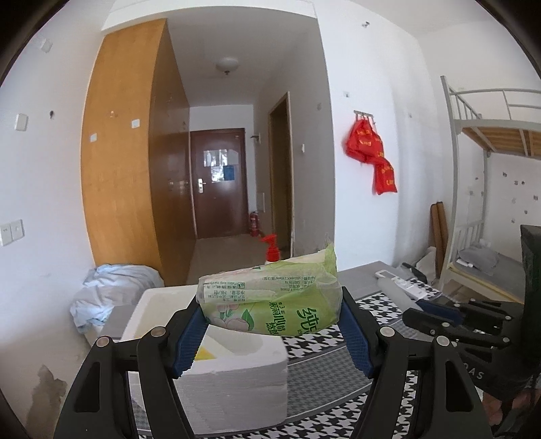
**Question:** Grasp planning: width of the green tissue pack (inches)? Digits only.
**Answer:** 1.5

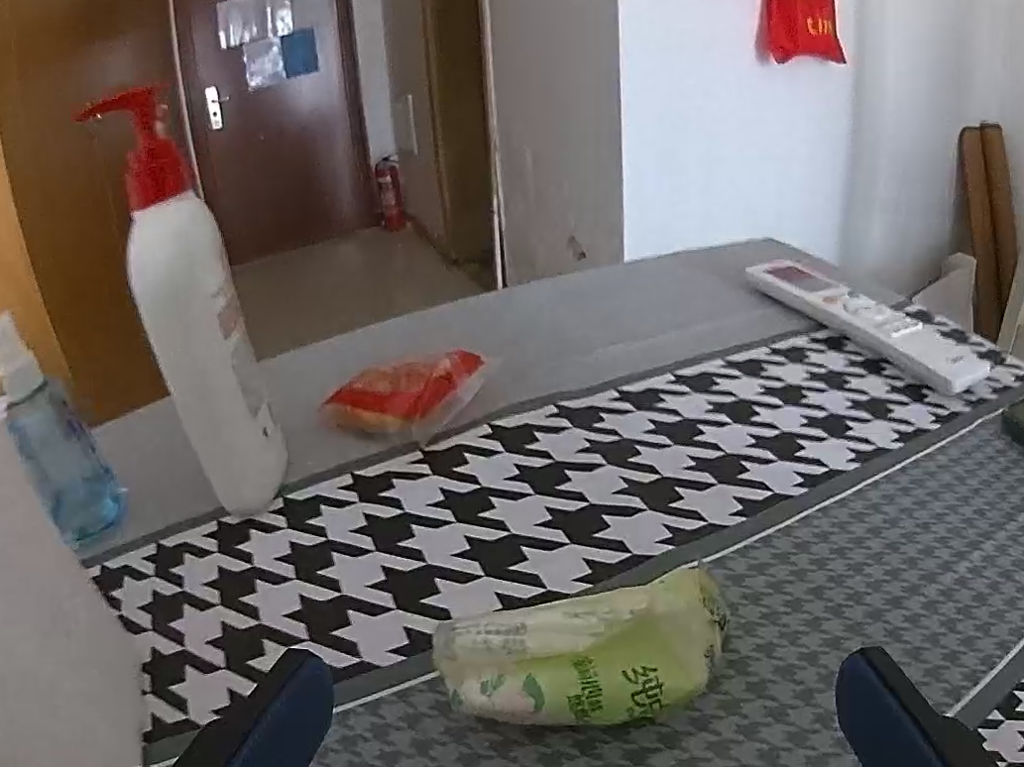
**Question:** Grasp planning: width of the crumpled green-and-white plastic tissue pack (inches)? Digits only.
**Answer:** 1.5

